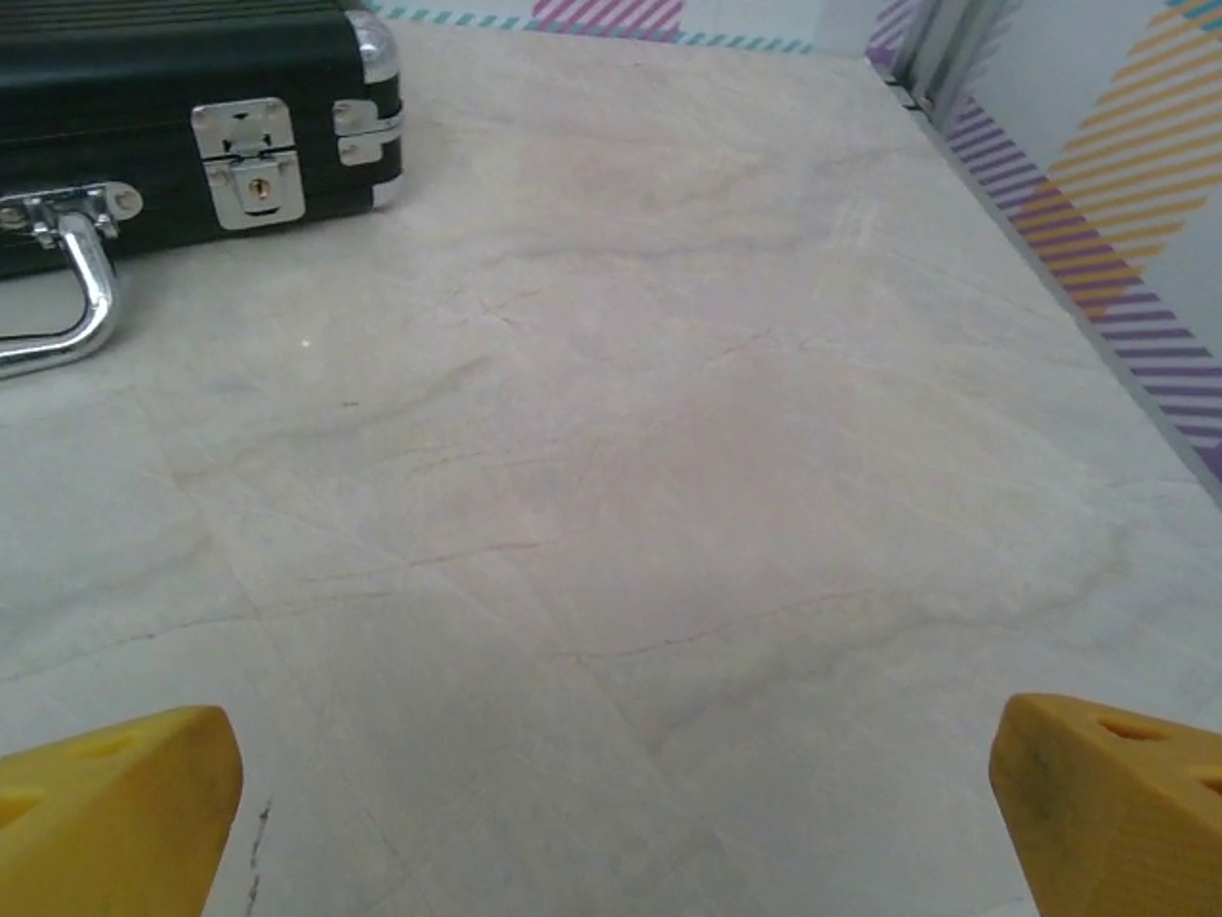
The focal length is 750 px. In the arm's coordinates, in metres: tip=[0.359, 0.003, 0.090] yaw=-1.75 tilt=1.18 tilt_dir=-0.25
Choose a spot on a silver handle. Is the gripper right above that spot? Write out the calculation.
Silver handle: pixel (86, 243)
Where the gripper would land: (551, 882)
Gap right in the image ≈ -0.140 m
Gap up in the image ≈ 0.146 m
Image right, in the arm's axes = (cos(yaw), sin(yaw)) = (cos(-1.75), sin(-1.75)) = (-0.178, -0.984)
Image up, in the arm's axes = (-sin(yaw), cos(yaw)) = (0.984, -0.178)
Move = gap right * image right + gap up * image up = -0.140 * (-0.178, -0.984) + 0.146 * (0.984, -0.178) = (0.169, 0.112) m
Target = tip + move = (0.359, 0.003) + (0.169, 0.112) = (0.528, 0.115) m
Distance to move = sqrt(0.169^2 + 0.112^2) = 0.203 m
Lined up (within 0.02 m)? 0.203 >= 0.02, so no
